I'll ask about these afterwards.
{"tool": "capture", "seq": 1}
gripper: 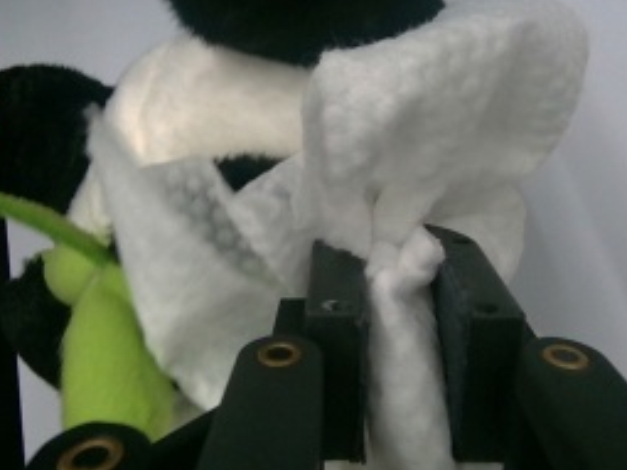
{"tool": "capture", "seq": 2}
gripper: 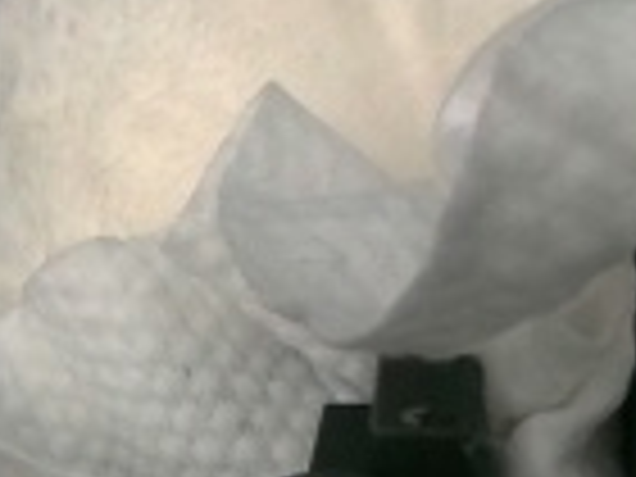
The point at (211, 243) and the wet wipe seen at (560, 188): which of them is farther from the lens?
the point at (211, 243)
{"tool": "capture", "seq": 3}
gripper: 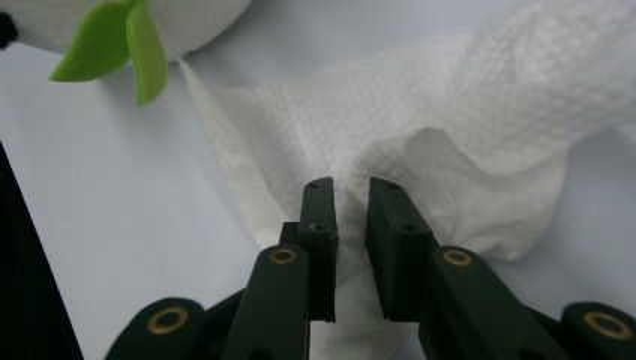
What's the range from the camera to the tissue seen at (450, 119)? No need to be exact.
3 inches
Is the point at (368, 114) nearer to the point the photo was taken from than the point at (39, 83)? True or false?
true
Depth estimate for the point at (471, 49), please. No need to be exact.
5 inches
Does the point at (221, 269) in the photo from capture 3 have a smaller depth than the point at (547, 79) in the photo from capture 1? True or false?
false
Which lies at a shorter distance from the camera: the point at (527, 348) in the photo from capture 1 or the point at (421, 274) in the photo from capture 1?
the point at (527, 348) in the photo from capture 1
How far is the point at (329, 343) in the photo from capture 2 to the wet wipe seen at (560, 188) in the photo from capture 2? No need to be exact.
1 inch
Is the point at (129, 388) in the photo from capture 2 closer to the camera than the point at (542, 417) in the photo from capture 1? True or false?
false
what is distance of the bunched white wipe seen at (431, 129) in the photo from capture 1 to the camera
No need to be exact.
3 inches
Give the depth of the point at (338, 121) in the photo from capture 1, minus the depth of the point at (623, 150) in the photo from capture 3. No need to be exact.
-1 inch
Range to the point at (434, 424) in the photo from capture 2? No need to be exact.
3 inches
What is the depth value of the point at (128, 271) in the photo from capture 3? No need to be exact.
5 inches
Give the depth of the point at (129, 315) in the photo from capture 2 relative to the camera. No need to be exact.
4 inches
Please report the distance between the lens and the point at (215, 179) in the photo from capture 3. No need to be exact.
5 inches
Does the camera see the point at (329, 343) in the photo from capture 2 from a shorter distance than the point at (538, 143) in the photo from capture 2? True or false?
false
